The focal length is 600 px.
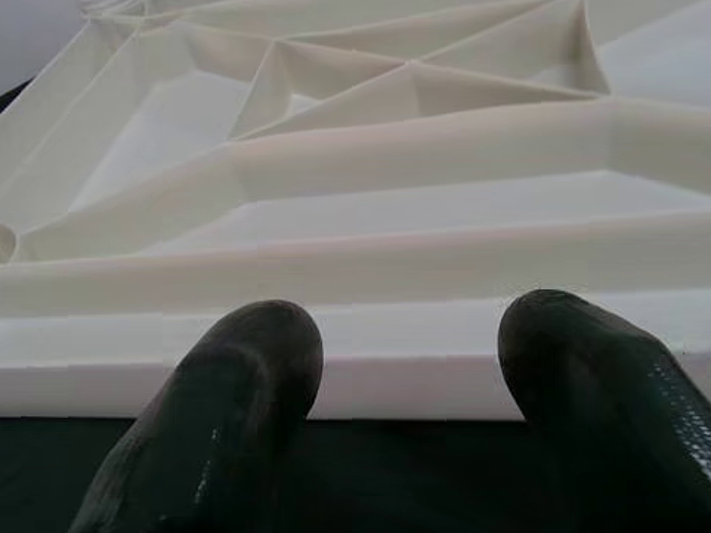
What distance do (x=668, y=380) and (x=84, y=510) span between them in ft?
0.20

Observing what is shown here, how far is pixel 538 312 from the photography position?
87 mm

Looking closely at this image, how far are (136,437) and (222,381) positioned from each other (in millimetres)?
11

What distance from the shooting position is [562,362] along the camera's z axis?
77mm

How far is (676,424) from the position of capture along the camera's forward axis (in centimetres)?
6.0

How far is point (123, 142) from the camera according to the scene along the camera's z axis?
30.7 centimetres

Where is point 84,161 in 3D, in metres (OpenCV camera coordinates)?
(-0.130, -0.051, 0.289)

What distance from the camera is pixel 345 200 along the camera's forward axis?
8.40 inches

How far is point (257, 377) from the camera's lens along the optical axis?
0.07 m

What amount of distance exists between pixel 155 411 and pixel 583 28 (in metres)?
0.22

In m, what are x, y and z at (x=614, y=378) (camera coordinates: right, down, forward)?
(0.029, 0.013, 0.067)

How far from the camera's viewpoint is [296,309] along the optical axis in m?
0.10

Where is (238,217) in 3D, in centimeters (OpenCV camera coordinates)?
(-4.3, -1.8, 22.2)

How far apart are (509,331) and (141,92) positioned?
0.992 feet

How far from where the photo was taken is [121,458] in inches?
2.37

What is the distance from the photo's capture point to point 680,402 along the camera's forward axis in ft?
0.20
